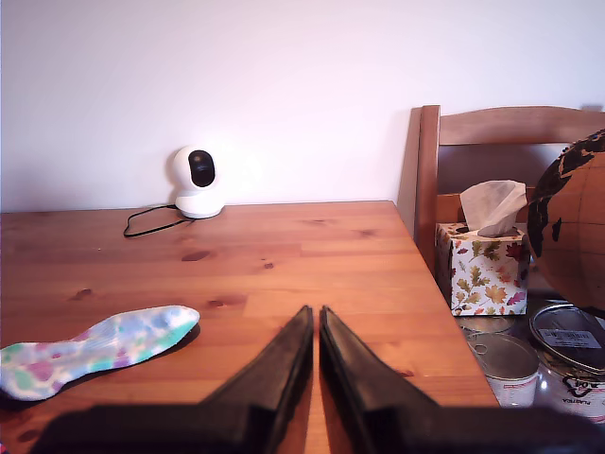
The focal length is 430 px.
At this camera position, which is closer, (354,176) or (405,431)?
(405,431)

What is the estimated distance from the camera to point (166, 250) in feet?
2.277

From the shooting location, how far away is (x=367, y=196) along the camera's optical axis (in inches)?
35.95

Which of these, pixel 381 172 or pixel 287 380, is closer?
pixel 287 380

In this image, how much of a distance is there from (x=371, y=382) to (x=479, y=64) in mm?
842

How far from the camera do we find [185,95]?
831mm

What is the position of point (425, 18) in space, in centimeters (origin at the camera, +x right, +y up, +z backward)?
(20.9, 37.0, -76.7)

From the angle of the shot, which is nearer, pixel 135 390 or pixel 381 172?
pixel 135 390

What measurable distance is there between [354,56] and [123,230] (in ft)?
1.729

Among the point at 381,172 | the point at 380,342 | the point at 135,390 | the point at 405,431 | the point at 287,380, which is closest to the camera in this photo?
the point at 405,431

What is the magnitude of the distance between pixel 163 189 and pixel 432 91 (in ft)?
1.898

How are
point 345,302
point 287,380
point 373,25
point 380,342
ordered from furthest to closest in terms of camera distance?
point 373,25, point 345,302, point 380,342, point 287,380

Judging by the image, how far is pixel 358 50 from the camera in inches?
31.14

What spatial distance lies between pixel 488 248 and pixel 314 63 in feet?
1.520

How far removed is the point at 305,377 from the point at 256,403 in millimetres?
31

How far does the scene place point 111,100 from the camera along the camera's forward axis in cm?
83.9

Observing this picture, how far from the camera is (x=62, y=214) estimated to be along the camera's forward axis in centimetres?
86.5

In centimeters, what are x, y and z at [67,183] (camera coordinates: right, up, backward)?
(-50.5, 9.2, -90.8)

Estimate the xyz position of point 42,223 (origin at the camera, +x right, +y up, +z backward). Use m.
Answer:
(-0.500, 0.006, -0.814)

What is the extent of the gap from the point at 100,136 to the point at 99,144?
0.053 ft

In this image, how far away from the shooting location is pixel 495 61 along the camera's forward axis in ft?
2.606

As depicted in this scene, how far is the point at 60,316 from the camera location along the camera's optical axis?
20.51 inches

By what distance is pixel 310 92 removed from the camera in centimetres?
82.3
